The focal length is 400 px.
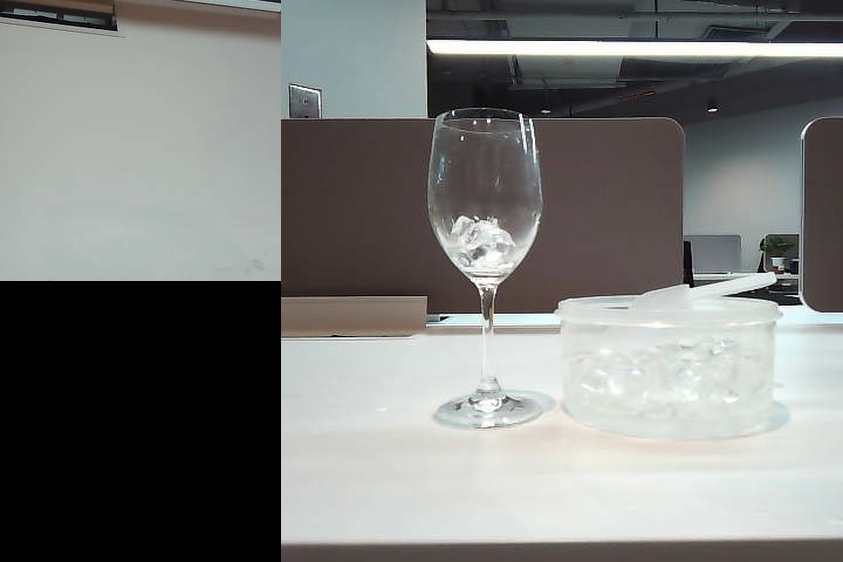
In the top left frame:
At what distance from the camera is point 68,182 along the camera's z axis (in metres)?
0.350

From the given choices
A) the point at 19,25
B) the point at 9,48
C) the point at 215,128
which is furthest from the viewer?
the point at 19,25

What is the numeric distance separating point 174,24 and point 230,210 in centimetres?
36.4

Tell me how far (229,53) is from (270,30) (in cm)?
13.3

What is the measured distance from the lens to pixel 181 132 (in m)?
0.439

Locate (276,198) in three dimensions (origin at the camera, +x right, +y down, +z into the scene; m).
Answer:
(0.126, 0.055, 0.393)

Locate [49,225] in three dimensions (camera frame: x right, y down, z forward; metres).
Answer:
(-0.072, 0.068, 0.312)

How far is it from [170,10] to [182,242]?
1.503 feet

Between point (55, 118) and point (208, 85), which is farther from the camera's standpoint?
point (208, 85)

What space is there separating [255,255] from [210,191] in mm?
70

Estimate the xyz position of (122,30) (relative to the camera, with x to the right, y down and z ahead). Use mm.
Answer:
(-26, -161, 590)

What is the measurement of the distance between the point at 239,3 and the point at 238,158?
41.9cm

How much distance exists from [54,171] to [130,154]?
0.080 meters

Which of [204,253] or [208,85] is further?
[208,85]

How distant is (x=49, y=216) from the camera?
12.54 inches

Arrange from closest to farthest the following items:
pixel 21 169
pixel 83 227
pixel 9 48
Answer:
pixel 83 227 < pixel 21 169 < pixel 9 48

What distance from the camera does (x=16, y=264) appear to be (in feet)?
0.922

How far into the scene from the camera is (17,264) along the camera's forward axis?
0.923ft

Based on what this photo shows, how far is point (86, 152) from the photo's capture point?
0.383 meters

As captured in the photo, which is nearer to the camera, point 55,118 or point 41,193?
point 41,193

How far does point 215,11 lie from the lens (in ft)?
2.313

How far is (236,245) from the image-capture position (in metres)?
0.341

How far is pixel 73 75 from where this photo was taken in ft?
1.565
